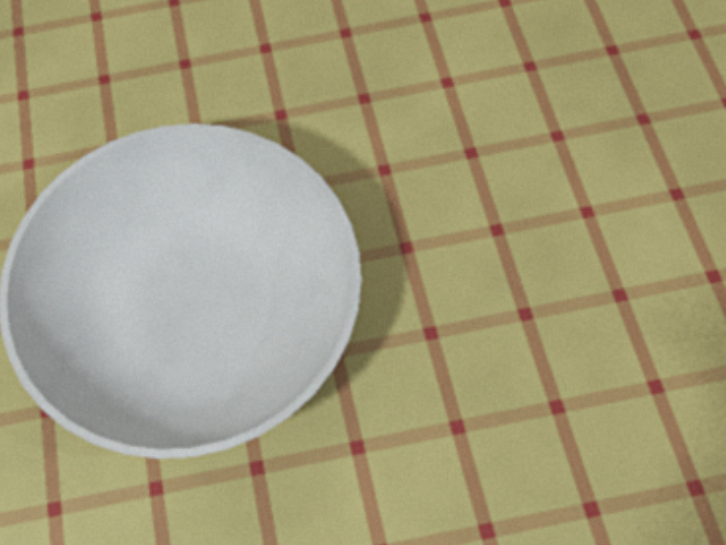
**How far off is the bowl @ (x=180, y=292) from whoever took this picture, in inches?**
Close to 14.7 in.

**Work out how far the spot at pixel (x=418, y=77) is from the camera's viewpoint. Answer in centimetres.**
Maybe 42.5 cm.

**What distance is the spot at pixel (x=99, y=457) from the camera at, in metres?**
Depth: 0.348 m.

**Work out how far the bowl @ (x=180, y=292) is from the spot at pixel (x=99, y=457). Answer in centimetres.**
Roughly 7.4 cm.

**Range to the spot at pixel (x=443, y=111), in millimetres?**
Depth: 418 mm.

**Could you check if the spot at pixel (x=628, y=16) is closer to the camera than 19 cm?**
No.

